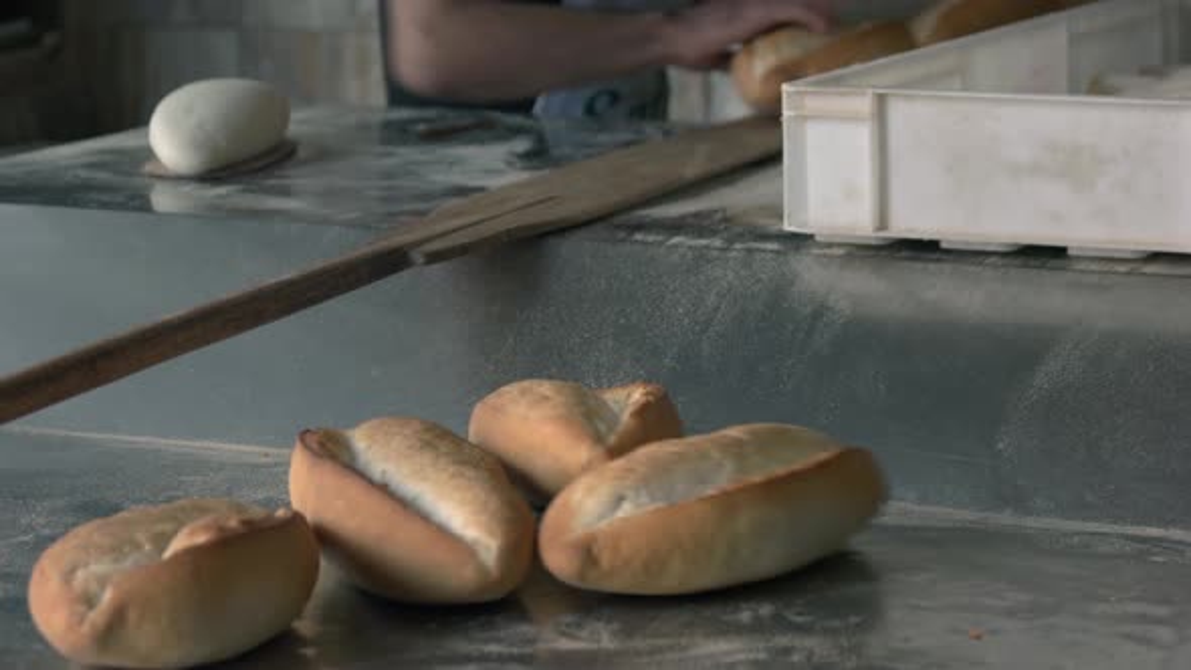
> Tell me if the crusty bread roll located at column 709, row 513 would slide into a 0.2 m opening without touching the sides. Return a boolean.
True
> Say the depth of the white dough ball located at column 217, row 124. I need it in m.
3.10 m.
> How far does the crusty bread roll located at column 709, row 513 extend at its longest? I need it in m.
0.24 m.
